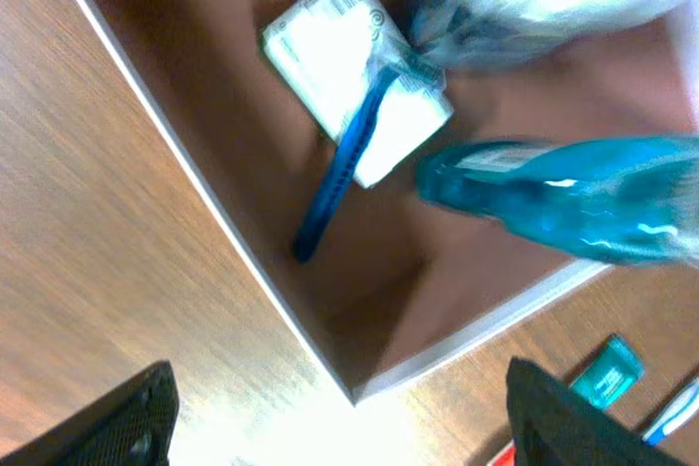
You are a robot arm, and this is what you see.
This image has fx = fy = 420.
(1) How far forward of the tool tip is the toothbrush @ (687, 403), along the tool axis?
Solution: 0.150 m
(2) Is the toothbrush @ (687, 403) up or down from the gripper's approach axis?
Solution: Down
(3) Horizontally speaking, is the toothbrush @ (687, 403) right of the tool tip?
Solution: Yes
